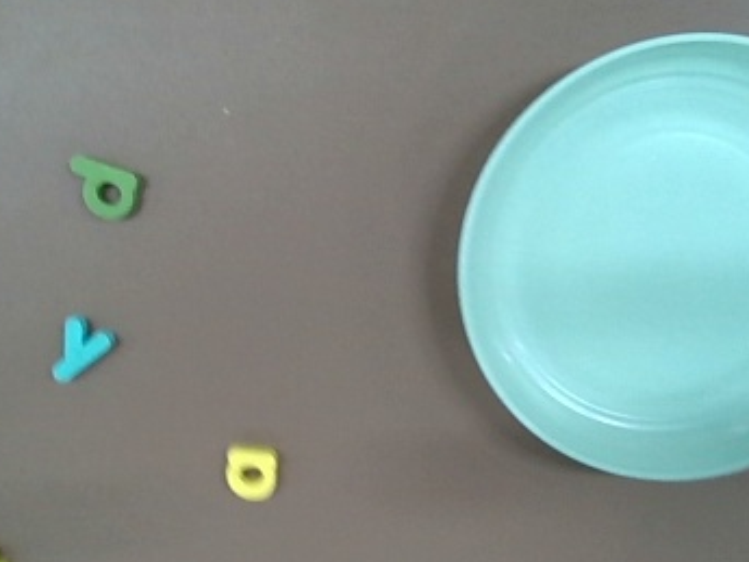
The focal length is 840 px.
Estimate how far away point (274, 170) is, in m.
0.39
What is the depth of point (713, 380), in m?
0.40
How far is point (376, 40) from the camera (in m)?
0.38
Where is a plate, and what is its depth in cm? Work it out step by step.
Location: (689, 237)
Endpoints: (688, 35), (688, 478)
Apparent span = 478 - 35 = 443 px
True span: about 19.8 cm
Depth = focal length * true span / apparent span = 840 * 19.8 / 443 = 37.5 cm
